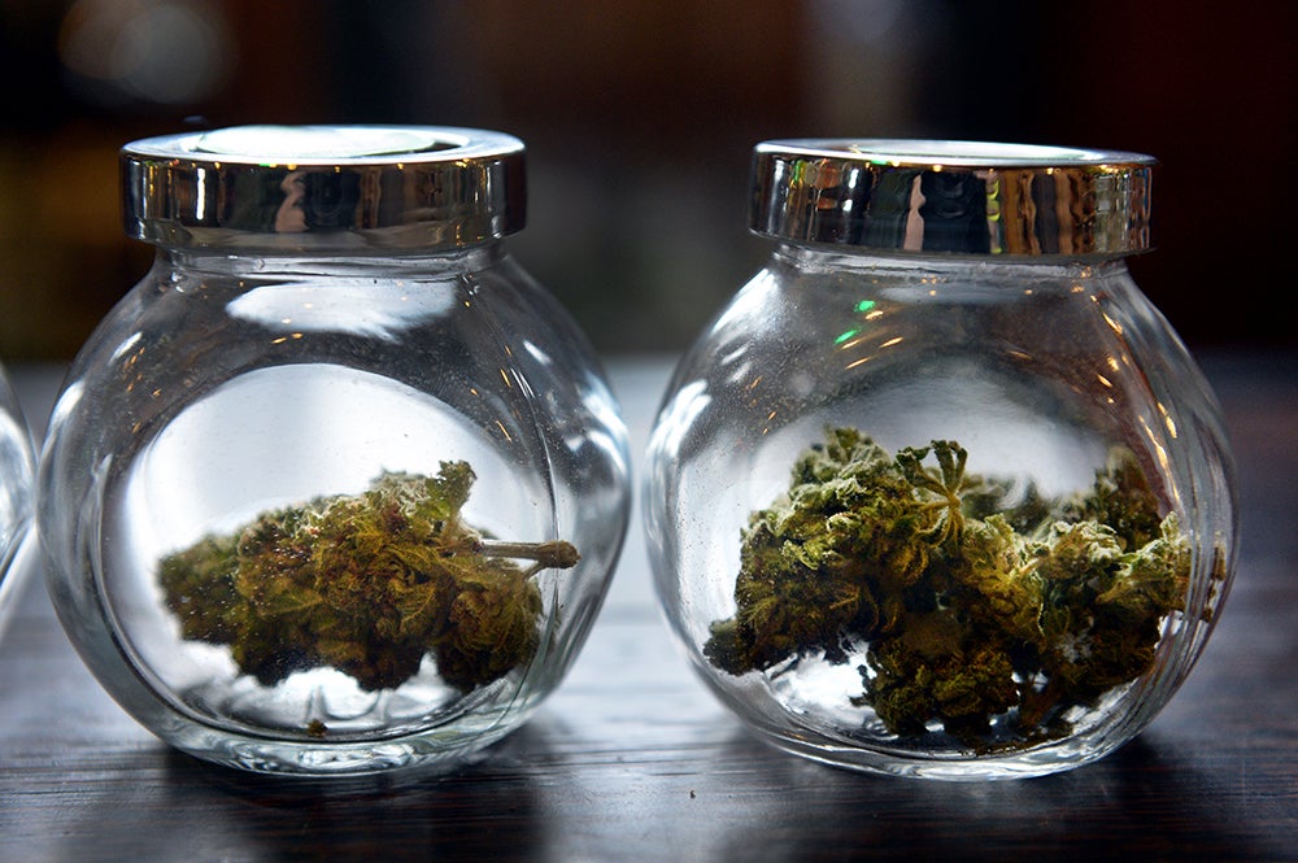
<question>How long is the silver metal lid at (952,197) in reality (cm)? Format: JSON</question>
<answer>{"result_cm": 4.4}</answer>
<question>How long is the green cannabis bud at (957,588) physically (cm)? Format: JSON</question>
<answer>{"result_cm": 4.9}</answer>
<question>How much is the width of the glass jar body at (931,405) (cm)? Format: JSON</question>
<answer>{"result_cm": 6.7}</answer>
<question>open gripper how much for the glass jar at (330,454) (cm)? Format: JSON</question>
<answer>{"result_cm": 6.5}</answer>
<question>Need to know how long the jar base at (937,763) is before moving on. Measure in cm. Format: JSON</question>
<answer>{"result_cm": 4.0}</answer>
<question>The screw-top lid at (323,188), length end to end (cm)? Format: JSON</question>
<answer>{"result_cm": 4.4}</answer>
